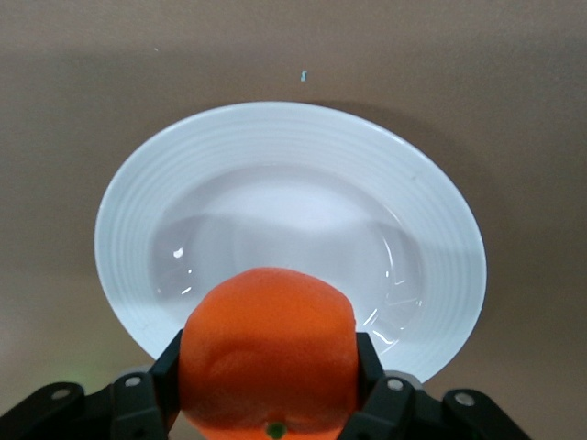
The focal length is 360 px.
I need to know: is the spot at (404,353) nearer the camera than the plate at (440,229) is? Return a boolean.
False
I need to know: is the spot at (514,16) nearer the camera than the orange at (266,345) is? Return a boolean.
False
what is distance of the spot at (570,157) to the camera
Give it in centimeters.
17.6 cm
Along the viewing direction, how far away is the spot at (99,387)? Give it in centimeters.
32.3 cm
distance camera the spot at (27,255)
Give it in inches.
10.0 in
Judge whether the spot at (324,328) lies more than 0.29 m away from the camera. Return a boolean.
False
